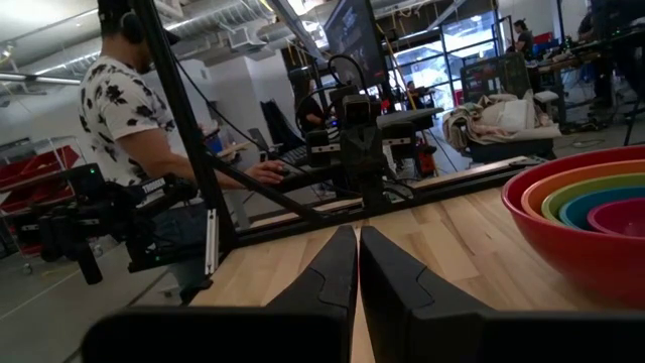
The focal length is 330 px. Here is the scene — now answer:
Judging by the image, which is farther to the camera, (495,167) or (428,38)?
(428,38)

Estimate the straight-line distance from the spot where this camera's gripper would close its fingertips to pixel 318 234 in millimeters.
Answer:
612

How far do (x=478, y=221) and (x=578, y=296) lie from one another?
236 millimetres

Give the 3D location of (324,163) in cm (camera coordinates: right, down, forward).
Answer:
(-0.2, -3.5, 59.3)

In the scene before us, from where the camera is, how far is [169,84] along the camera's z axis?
0.702 meters

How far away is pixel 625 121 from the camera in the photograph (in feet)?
10.501

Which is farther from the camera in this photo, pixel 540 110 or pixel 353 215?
pixel 540 110

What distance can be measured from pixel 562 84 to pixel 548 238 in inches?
171.06

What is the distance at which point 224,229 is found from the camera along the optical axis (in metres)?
0.757

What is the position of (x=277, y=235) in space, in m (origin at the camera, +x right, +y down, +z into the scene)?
(-0.110, 0.121, 0.759)

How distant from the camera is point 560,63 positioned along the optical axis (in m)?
3.448

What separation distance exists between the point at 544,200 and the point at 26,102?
4.512 metres

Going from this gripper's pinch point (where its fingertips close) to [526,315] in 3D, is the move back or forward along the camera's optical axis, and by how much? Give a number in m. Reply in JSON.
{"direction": "back", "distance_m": 0.075}

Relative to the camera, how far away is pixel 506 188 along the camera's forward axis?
0.396 metres

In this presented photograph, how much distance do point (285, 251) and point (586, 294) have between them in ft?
1.610

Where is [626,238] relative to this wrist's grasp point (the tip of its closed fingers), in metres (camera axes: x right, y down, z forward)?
(0.212, 0.022, 0.130)

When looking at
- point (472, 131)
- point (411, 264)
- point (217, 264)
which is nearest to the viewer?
point (411, 264)

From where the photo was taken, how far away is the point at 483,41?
15.031ft

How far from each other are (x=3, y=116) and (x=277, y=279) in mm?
4267

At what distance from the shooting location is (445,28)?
4.610 meters

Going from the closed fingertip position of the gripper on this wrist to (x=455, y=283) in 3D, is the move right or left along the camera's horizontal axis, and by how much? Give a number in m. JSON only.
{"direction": "right", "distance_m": 0.155}

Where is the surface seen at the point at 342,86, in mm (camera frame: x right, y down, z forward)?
(33, -189, 638)

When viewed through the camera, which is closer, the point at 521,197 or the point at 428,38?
the point at 521,197

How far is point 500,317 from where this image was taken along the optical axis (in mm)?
35

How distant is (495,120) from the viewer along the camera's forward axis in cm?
203.4

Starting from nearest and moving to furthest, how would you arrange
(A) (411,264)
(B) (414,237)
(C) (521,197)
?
(A) (411,264) → (C) (521,197) → (B) (414,237)

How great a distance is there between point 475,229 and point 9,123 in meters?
4.474
